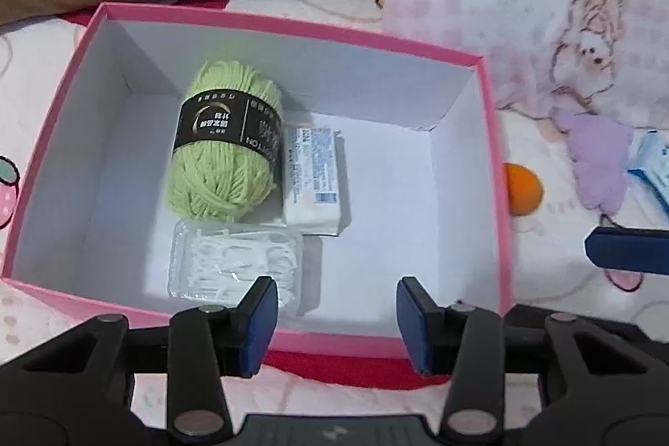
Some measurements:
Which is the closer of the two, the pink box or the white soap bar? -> The pink box
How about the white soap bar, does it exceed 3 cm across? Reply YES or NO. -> YES
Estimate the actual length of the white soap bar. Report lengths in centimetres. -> About 8.6 cm
